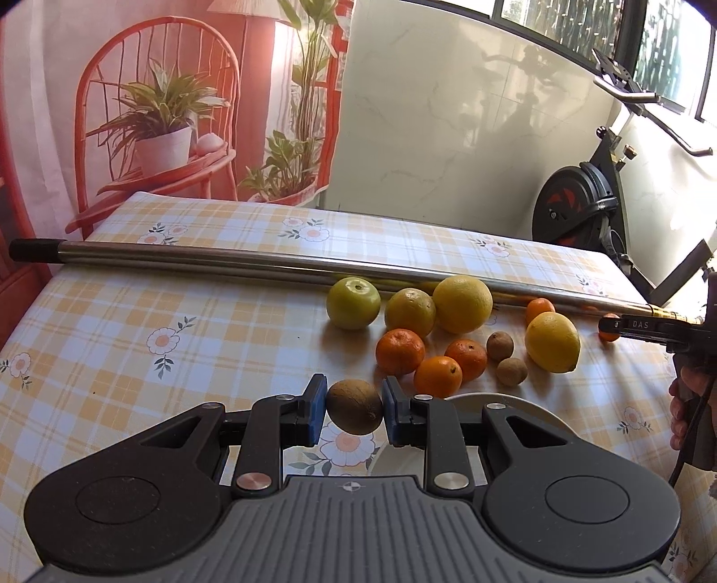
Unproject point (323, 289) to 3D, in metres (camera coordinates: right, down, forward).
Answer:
(-0.029, -0.017, 0.340)

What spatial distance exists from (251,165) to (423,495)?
92.9 cm

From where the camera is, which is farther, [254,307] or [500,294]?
[500,294]

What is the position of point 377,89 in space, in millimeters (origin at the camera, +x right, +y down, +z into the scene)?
(99, -836, 1105)

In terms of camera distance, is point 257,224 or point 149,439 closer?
point 149,439

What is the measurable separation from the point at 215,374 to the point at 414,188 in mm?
1340

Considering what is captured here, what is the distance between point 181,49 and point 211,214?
0.396 metres

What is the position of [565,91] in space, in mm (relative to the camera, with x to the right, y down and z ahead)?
(971, -972, 1052)

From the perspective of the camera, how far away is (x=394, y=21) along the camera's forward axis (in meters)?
0.912

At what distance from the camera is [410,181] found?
1.376 meters

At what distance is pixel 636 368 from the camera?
313mm

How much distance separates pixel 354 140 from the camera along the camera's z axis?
123.9 centimetres

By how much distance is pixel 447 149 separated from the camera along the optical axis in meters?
1.276

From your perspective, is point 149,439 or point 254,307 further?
point 254,307

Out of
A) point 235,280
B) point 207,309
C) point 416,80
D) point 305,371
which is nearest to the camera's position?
point 305,371

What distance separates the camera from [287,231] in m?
0.417

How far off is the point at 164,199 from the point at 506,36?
1.389 meters

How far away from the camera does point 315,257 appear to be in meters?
0.330

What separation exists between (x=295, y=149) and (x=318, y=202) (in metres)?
0.320

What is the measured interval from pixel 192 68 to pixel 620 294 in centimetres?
91.5

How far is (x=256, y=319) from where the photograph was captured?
0.976 feet

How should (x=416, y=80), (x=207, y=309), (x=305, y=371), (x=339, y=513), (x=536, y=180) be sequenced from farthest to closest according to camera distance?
(x=536, y=180) → (x=416, y=80) → (x=207, y=309) → (x=305, y=371) → (x=339, y=513)

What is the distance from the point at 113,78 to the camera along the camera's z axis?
1.184 feet
